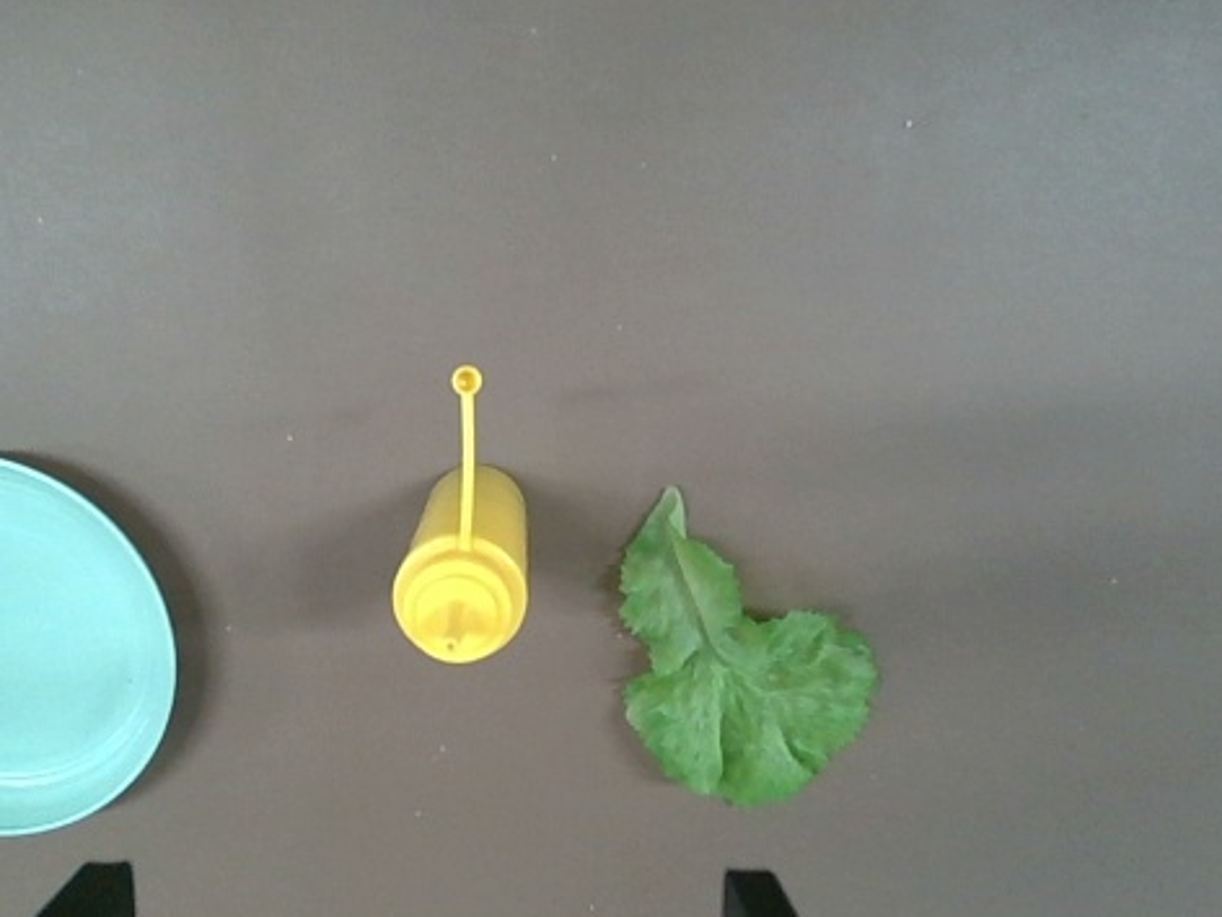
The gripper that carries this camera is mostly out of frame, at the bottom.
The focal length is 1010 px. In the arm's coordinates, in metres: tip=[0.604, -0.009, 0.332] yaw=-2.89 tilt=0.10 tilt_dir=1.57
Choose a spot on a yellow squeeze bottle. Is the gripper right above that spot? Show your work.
Yellow squeeze bottle: pixel (459, 586)
Where the gripper would land: (478, 594)
Error right in the picture: about -0.007 m
Error up in the picture: about 0.003 m
Picture right, in the arm's axes = (cos(yaw), sin(yaw)) = (cos(-2.89), sin(-2.89)) = (-0.969, -0.249)
Picture up, in the arm's axes = (-sin(yaw), cos(yaw)) = (0.249, -0.969)
Move = error right * picture right + error up * picture up = -0.007 * (-0.969, -0.249) + 0.003 * (0.249, -0.969) = (0.008, -0.001) m
Target = tip + move = (0.604, -0.009) + (0.008, -0.001) = (0.612, -0.010) m
Length of the move = sqrt(0.008^2 + (-0.001)^2) = 0.008 m
Lined up (within 0.02 m)? 0.008 < 0.02, so yes
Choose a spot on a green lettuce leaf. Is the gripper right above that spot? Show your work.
Green lettuce leaf: pixel (746, 703)
Where the gripper would land: (478, 594)
Error right in the picture: about 0.127 m
Error up in the picture: about -0.098 m
Picture right, in the arm's axes = (cos(yaw), sin(yaw)) = (cos(-2.89), sin(-2.89)) = (-0.969, -0.249)
Picture up, in the arm's axes = (-sin(yaw), cos(yaw)) = (0.249, -0.969)
Move = error right * picture right + error up * picture up = 0.127 * (-0.969, -0.249) + (-0.098) * (0.249, -0.969) = (-0.147, 0.063) m
Target = tip + move = (0.604, -0.009) + (-0.147, 0.063) = (0.457, 0.054) m
Length of the move = sqrt((-0.147)^2 + 0.063^2) = 0.160 m
Lined up (within 0.02 m)? 0.160 >= 0.02, so no
